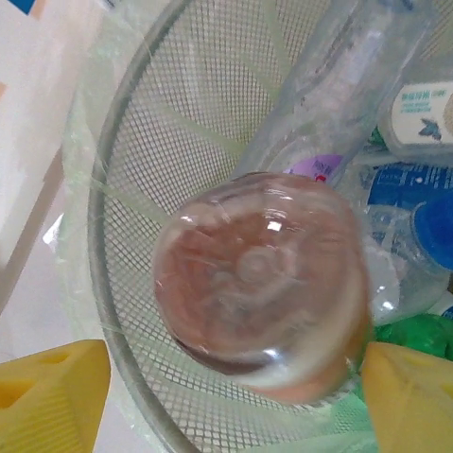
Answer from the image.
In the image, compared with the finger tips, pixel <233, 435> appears lower.
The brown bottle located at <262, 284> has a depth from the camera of 0.10 m.
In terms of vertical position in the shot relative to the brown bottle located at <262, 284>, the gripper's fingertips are further down.
